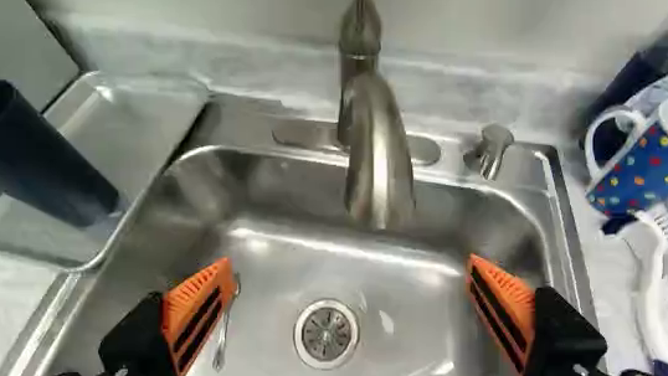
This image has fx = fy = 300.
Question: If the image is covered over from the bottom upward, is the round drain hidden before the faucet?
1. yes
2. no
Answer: 1

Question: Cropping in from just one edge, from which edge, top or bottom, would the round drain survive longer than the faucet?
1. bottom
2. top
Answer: 2

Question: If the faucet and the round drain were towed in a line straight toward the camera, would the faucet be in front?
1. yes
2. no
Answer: 1

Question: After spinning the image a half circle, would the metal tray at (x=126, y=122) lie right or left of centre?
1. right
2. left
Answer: 1

